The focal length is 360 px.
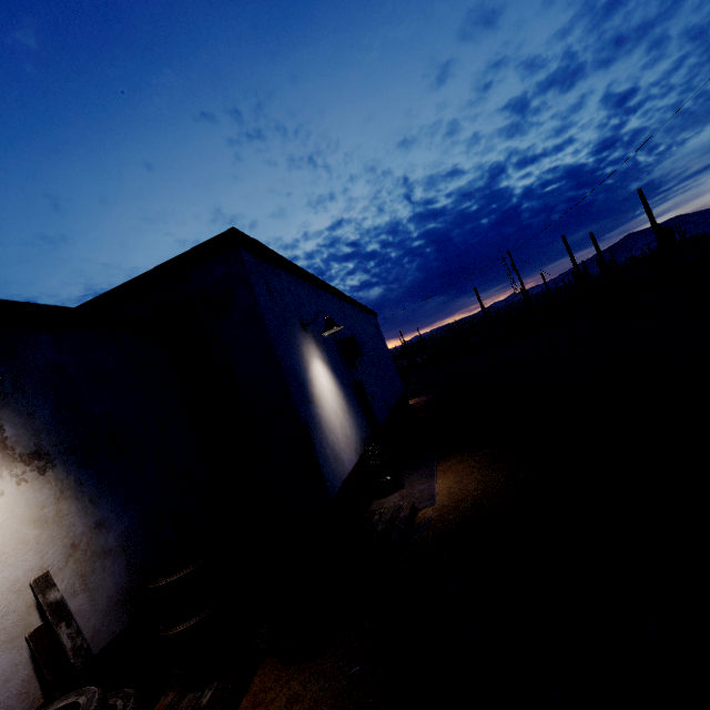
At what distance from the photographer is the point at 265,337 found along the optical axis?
529 centimetres

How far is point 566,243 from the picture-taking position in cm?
4109

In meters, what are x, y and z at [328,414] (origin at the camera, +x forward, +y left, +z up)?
(6.40, 0.47, -1.07)

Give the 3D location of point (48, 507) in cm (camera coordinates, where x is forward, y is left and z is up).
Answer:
(326, 282, -140)

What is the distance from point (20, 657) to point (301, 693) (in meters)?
2.20

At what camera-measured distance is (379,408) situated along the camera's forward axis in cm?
1079

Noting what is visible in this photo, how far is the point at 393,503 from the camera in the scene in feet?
20.7

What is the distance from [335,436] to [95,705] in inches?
169

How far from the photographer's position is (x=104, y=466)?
12.8ft

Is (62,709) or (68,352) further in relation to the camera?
(68,352)

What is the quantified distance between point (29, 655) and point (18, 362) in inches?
98.3

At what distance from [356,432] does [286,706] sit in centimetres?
488

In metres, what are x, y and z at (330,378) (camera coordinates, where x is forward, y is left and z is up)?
(7.23, 0.51, -0.49)

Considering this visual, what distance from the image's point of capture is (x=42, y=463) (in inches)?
132

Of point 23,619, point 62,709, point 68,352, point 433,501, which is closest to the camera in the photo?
point 62,709

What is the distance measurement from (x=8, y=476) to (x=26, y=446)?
292 mm

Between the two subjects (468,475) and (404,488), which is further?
(404,488)

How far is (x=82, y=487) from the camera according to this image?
3.60 meters

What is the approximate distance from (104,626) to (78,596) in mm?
408

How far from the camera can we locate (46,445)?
343 centimetres

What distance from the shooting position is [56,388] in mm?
3713

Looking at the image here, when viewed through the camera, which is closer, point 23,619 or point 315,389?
point 23,619

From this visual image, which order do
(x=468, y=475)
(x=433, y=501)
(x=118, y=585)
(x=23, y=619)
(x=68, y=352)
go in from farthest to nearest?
(x=468, y=475)
(x=433, y=501)
(x=68, y=352)
(x=118, y=585)
(x=23, y=619)
